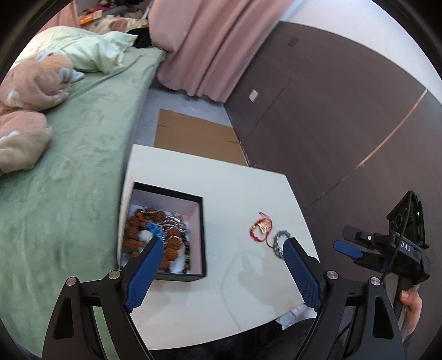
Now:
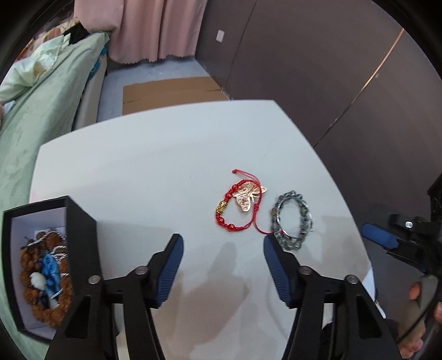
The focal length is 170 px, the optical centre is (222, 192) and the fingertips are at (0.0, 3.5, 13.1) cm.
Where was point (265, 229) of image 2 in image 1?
[270, 245]
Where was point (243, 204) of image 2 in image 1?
[262, 229]
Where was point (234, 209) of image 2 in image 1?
[258, 230]
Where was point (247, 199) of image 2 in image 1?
[264, 228]
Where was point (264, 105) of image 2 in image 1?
[278, 178]
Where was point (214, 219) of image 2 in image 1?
[249, 232]
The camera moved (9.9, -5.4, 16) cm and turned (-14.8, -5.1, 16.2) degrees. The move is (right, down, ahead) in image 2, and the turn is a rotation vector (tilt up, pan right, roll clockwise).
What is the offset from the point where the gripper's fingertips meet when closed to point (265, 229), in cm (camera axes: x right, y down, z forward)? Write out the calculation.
In image 1: (270, 245)
Lens distortion: small
Corrected for the turn = (270, 245) rotated by (14.8, 5.1, -16.2) degrees = (292, 184)
Parallax in y = 184 - 229 = -45 px
Pixels from centre = 184 - 192 = -8 px
Depth = (focal length * move down - pixels from centre * move ahead) / parallax = (170 * (-5.4) - (-8) * 16) / (-45) = (-918 - (-128)) / (-45) = -790 / (-45) = 17.6 cm
Right of the camera ~ 4.6 cm
Down from the camera ~ 4.1 cm
Offset = (right, down, depth) - fingertips = (4.6, 4.1, 17.6) - (0.0, 3.5, 13.1) = (4.6, 0.6, 4.5) cm
Would the fingertips close on that exact spot? no
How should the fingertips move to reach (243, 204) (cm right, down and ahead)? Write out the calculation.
In image 1: (262, 229)
Lens distortion: too large to triangulate
Depth by eye ~ 18.3 cm
Right of the camera = (x - centre x) * depth / focal length = (243 - 222) * 18.3 / 170 = 2.3 cm
Down from the camera = (y - centre y) * depth / focal length = (204 - 192) * 18.3 / 170 = 1.3 cm
Offset = (right, down, depth) - fingertips = (2.3, 1.3, 18.3) - (0.0, 3.5, 13.1) = (2.3, -2.2, 5.2) cm
Would the fingertips close on that exact spot? no
